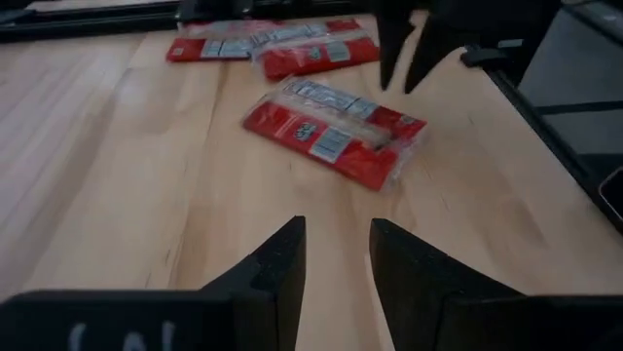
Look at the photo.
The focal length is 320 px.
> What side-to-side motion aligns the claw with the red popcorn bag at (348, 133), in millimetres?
Just about 22 mm right.
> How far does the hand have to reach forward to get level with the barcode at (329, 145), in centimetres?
About 18.6 cm, forward only.
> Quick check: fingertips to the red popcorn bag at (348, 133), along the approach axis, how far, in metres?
The red popcorn bag at (348, 133) is 0.199 m ahead.
